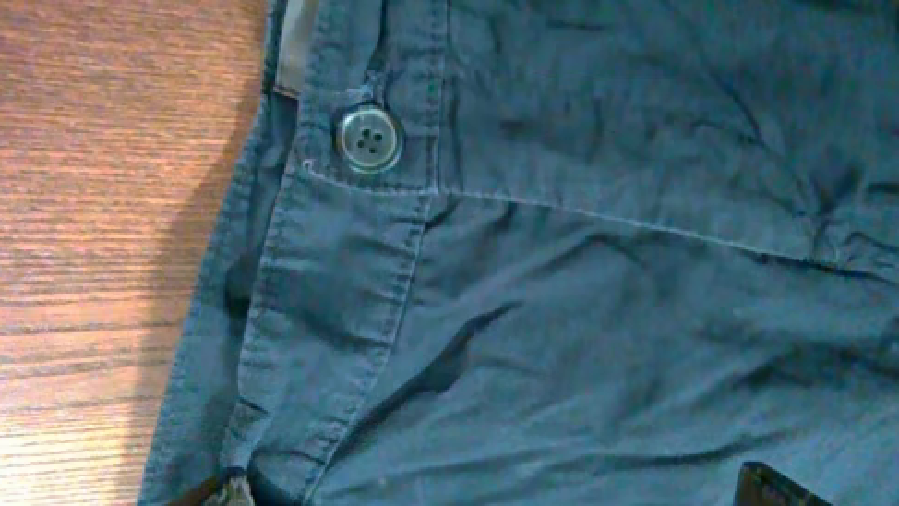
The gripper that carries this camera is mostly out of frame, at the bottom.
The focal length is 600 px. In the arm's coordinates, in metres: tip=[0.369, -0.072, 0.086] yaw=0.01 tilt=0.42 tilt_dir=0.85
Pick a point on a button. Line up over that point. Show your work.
Button: pixel (368, 133)
Spot straight below the gripper: (408, 350)
Error right in the image ~ -0.010 m
Error up in the image ~ 0.065 m
Image right, in the arm's axes = (cos(yaw), sin(yaw)) = (cos(0.01), sin(0.01)) = (1.000, 0.010)
Image up, in the arm's axes = (-sin(yaw), cos(yaw)) = (-0.010, 1.000)
Move = error right * image right + error up * image up = -0.010 * (1.000, 0.010) + 0.065 * (-0.010, 1.000) = (-0.011, 0.065) m
New position = tip + move = (0.369, -0.072) + (-0.011, 0.065) = (0.358, -0.007) m
Length of the move = sqrt((-0.011)**2 + 0.065**2) = 0.066 m
Lined up to begin with (within 0.02 m)? 0.066 >= 0.02, so no
